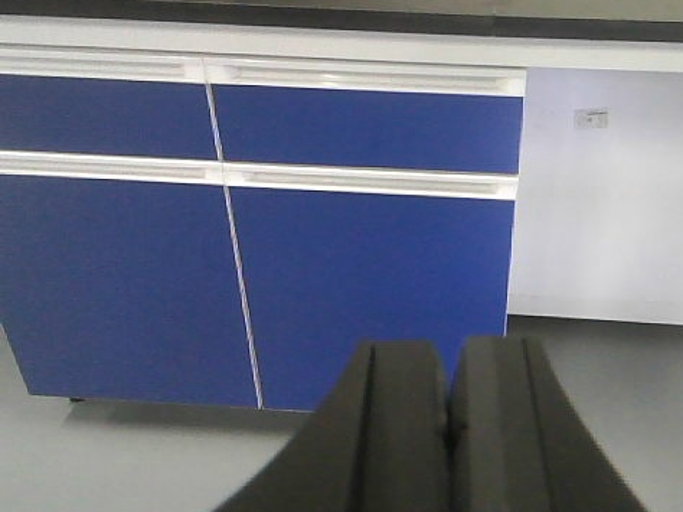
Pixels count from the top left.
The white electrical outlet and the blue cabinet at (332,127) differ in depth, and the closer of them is the blue cabinet.
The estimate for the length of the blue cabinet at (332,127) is 15.1 in.
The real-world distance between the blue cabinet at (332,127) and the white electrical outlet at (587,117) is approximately 20.0 in.
